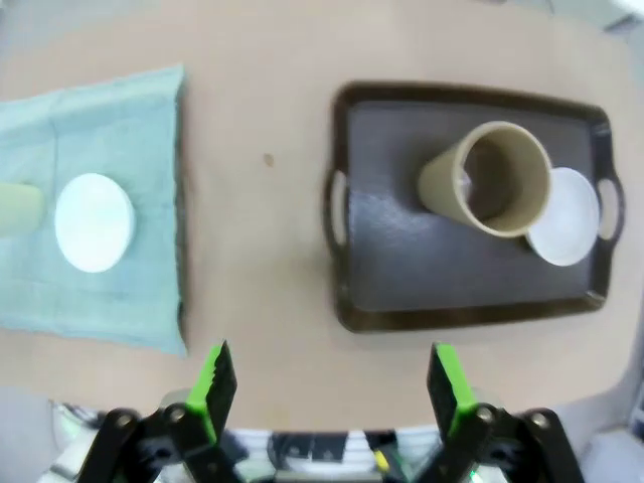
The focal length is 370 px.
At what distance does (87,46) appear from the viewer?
14.72 inches

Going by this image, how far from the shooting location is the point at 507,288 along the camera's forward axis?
0.390 metres

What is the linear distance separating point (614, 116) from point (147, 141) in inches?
22.76

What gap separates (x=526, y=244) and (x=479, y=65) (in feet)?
0.707

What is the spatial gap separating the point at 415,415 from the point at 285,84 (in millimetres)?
432

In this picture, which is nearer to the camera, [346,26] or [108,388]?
[346,26]

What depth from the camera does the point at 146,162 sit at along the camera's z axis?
0.368 meters

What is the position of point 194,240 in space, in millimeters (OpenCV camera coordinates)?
(-143, -14, 424)

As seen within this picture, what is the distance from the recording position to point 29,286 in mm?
404

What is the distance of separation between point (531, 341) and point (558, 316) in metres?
0.047

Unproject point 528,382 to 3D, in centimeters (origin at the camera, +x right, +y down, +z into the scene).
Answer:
(28.3, 17.1, 40.4)

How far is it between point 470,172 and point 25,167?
565 millimetres

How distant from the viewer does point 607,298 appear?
371 mm

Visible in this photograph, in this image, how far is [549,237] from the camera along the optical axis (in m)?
0.365

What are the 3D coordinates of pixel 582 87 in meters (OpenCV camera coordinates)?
(0.341, -0.211, 0.340)

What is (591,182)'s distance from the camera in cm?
35.5

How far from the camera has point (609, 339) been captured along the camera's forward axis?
38.0 cm

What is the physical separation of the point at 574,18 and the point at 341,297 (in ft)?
1.640

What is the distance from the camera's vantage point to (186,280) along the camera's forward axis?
0.430 meters
